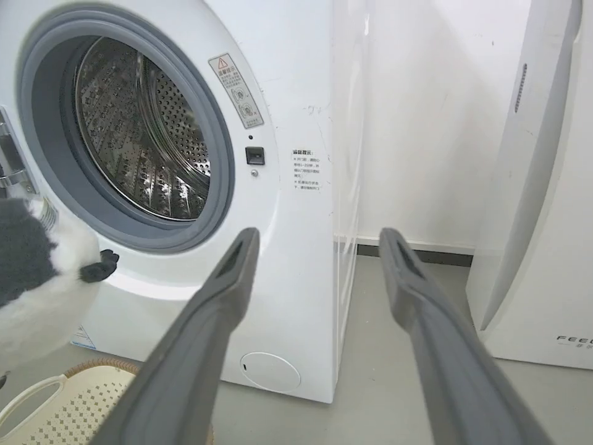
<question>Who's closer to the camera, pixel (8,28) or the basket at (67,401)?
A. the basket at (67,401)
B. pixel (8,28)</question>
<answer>B. pixel (8,28)</answer>
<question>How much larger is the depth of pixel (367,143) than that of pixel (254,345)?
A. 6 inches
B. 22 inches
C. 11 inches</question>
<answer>C. 11 inches</answer>
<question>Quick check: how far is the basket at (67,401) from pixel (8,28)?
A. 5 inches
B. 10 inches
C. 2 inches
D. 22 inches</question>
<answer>D. 22 inches</answer>
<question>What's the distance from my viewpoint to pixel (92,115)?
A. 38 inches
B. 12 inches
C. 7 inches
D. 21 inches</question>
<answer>D. 21 inches</answer>
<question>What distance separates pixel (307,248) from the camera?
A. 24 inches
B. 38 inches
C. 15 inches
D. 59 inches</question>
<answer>C. 15 inches</answer>
